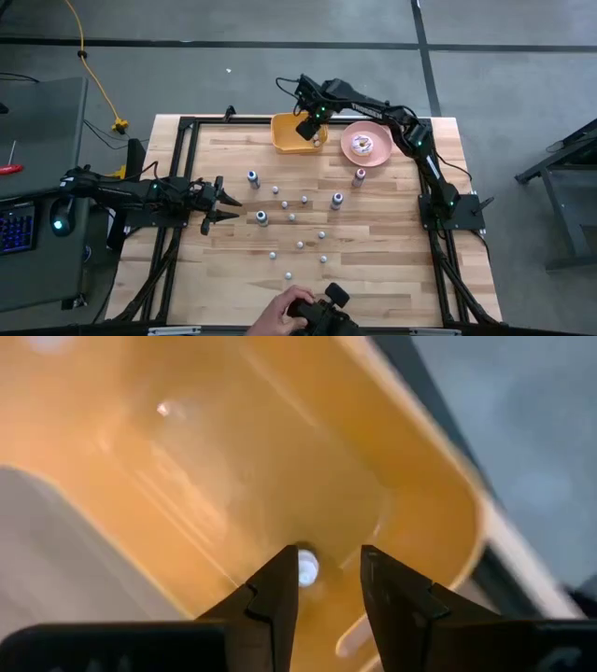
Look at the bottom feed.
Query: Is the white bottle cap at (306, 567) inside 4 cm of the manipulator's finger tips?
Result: No.
